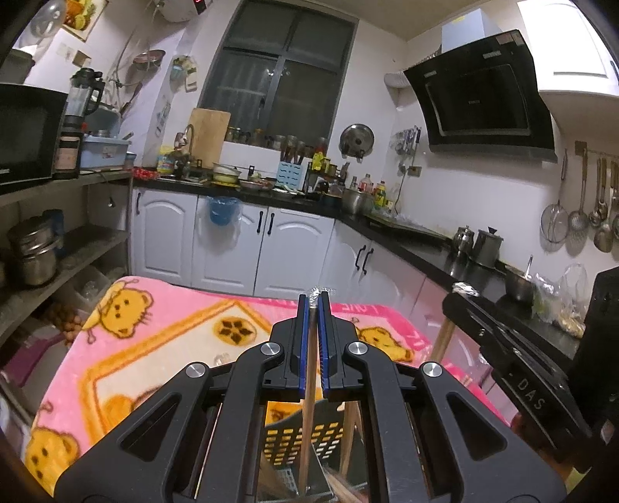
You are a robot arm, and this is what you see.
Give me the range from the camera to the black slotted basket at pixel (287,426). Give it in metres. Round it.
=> 0.16
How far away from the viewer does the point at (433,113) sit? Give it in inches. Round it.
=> 45
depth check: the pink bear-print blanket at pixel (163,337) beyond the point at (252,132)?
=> no
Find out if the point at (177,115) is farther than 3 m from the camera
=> no
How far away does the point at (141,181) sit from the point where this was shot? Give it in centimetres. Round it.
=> 107
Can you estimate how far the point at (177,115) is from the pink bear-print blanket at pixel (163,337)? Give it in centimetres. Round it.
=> 178
